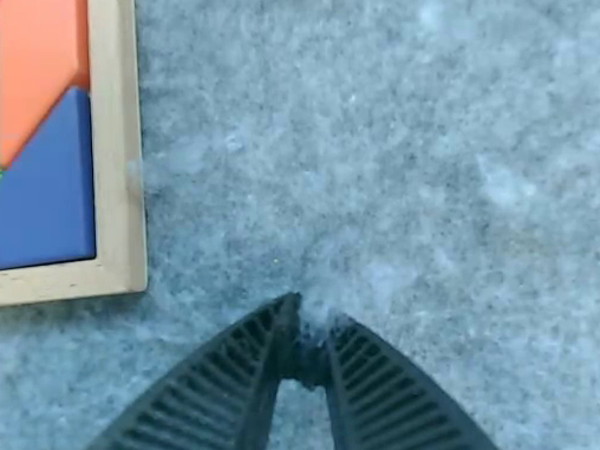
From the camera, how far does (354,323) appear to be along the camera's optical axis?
132mm

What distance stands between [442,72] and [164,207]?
0.272 ft

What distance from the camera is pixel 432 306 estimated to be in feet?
0.428

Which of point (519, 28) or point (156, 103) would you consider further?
point (156, 103)

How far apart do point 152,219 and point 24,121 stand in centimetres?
4.4

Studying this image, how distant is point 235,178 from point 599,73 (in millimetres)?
96

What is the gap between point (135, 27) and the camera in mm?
157

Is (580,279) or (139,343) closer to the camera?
(580,279)

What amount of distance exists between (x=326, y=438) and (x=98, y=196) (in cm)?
8.6

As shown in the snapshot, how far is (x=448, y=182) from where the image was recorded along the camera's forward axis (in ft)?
0.433

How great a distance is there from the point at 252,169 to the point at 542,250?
7.7 centimetres

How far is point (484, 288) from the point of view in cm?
12.8

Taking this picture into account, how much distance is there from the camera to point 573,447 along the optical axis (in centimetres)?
12.1

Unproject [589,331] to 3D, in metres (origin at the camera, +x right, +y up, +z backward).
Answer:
(0.068, -0.025, -0.122)

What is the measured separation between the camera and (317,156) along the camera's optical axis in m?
0.141

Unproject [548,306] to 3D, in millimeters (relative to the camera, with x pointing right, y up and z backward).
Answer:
(59, -19, -124)

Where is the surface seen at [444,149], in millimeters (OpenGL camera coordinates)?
(37, 19, -133)

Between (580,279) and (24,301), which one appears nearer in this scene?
(580,279)

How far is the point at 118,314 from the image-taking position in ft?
0.493

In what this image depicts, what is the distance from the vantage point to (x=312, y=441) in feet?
0.444
